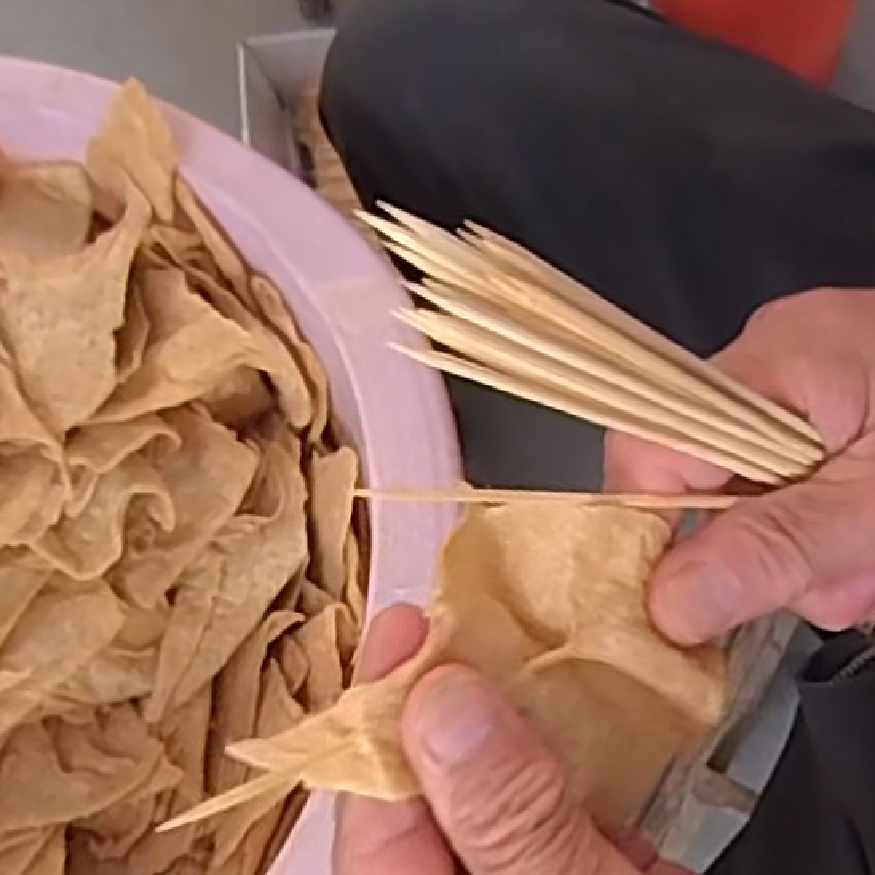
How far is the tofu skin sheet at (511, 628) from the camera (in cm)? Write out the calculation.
Edges: (238, 748), (699, 745)
Real size: about 9.3 cm
Apparent size = sqrt((699 - 238)^2 + (748 - 745)^2) = 461 px
Focal length: about 1110 px
Distance = focal length * real size / apparent size = 1110 * 9.3 / 461 = 22.4 cm
